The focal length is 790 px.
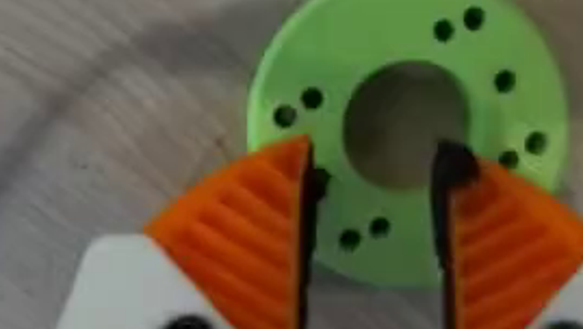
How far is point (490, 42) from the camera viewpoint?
0.208 m

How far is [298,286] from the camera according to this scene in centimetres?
16.6

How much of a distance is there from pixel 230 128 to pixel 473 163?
0.251ft

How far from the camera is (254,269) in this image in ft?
0.546

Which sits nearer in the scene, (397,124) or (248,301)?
(248,301)

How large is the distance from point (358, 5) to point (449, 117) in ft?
0.145

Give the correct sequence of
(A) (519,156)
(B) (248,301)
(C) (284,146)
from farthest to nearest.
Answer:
(A) (519,156) → (C) (284,146) → (B) (248,301)

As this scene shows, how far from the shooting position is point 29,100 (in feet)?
0.755

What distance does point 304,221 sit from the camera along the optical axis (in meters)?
0.180

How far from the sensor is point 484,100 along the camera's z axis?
21.1 centimetres

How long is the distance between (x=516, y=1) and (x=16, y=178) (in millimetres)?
153

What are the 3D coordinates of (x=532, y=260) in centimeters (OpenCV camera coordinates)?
(5.1, 2.0, 16.4)

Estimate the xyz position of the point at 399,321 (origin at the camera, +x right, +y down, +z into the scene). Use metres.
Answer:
(0.033, 0.047, 0.238)

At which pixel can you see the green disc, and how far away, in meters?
(408,124), 0.227 meters

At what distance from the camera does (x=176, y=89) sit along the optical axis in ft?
0.752

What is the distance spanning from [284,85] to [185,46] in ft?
0.104

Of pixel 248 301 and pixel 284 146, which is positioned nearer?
pixel 248 301

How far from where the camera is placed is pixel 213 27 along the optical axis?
0.744ft
